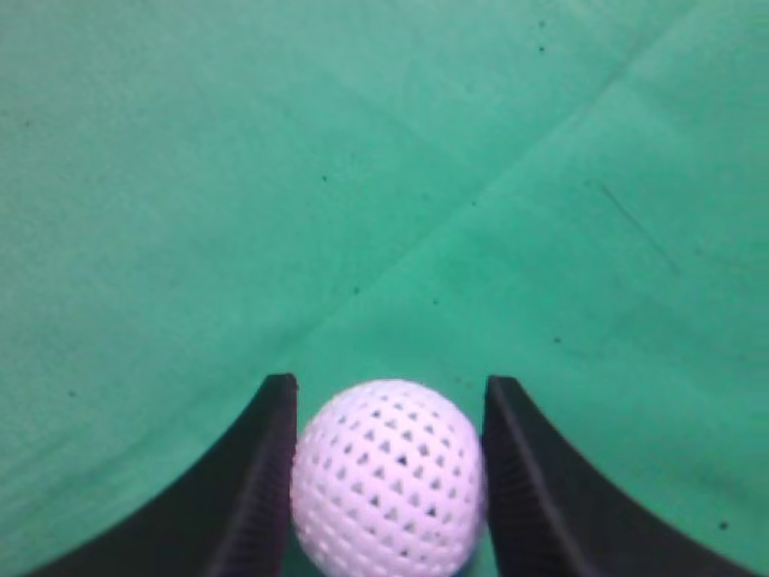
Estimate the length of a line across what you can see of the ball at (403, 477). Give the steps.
True size ≈ 3.3 cm
Edges: (292, 477), (483, 477)
Size in the image = 483 - 292 = 191 px
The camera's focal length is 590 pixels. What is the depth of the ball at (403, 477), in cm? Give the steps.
Depth = focal length × true size / size in the image = 590 × 3.3 / 191 = 10.2 cm
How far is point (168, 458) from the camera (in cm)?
14.3
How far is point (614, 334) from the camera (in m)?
0.153
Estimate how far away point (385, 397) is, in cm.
10.7
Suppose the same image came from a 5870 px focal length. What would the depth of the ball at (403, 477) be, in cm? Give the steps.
Depth = focal length × true size / size in the image = 5870 × 3.3 / 191 = 101.4 cm
